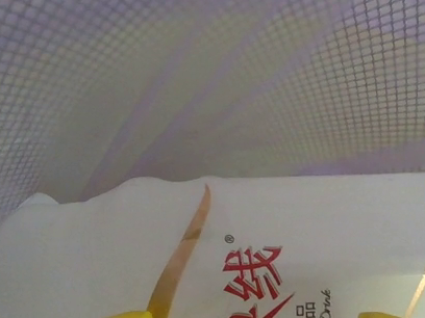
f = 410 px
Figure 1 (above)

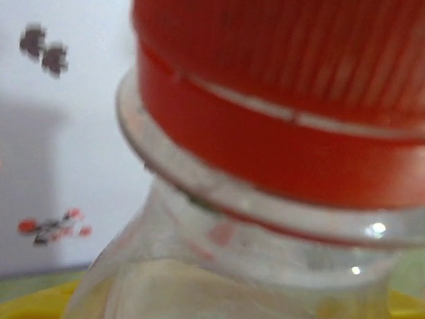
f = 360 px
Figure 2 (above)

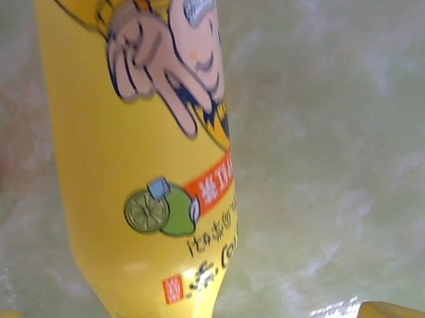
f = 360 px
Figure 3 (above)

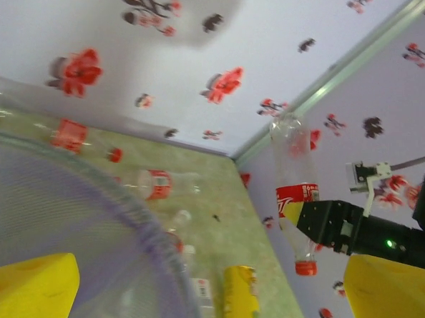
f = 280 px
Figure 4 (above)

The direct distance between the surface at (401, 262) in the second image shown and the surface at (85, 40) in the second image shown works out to 77 centimetres.
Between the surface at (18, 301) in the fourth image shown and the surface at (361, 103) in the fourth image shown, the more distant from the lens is the surface at (361, 103) in the fourth image shown.
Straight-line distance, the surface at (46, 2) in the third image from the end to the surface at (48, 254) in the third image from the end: 43 centimetres.
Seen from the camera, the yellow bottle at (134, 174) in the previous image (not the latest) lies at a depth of 11 centimetres.
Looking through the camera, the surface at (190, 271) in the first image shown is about 10 centimetres away.
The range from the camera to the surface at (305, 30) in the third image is 18 centimetres.
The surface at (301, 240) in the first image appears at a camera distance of 10 centimetres.
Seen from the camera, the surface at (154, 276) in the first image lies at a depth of 10 centimetres.
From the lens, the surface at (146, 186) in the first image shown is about 11 centimetres away.
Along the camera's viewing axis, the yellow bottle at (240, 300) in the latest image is 53 centimetres out.
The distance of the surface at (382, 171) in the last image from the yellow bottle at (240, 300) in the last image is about 34 centimetres.
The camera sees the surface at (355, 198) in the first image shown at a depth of 11 centimetres.
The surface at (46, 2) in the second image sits 43 centimetres from the camera.
